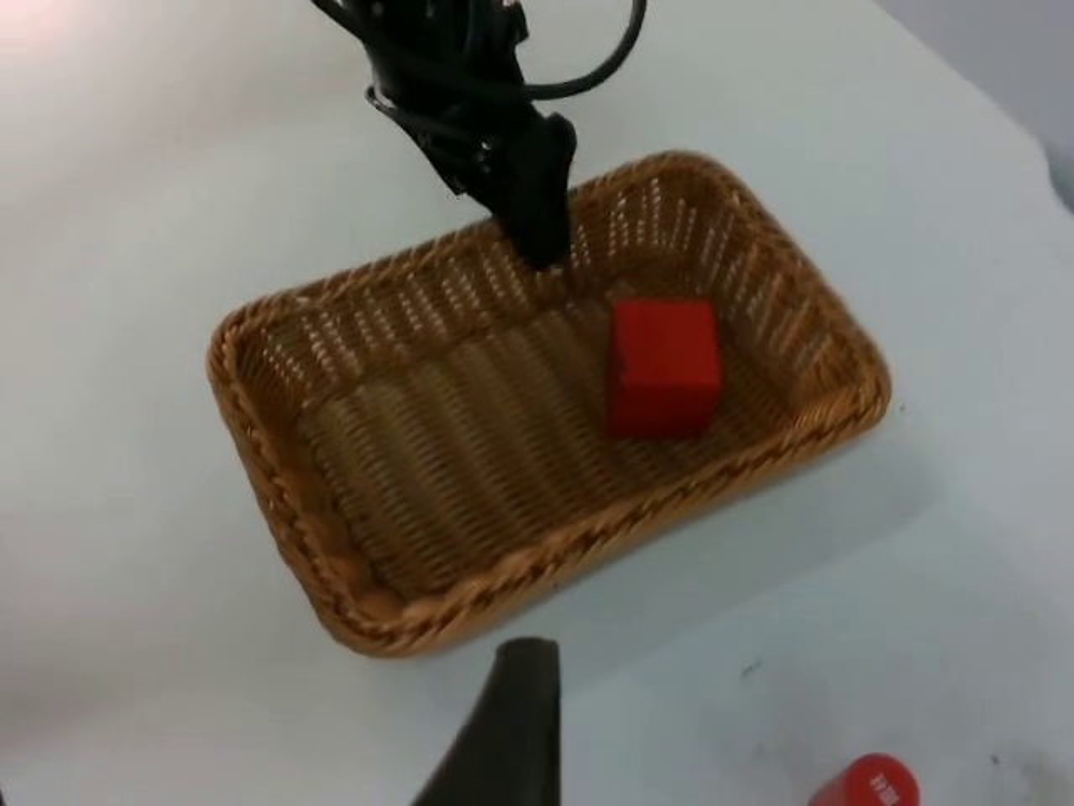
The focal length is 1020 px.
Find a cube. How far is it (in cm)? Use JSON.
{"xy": [667, 363], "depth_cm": 48.8}
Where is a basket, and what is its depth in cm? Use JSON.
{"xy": [237, 422], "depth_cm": 46.5}
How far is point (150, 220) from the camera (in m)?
0.605
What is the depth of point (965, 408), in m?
0.565
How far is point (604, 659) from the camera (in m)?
0.480
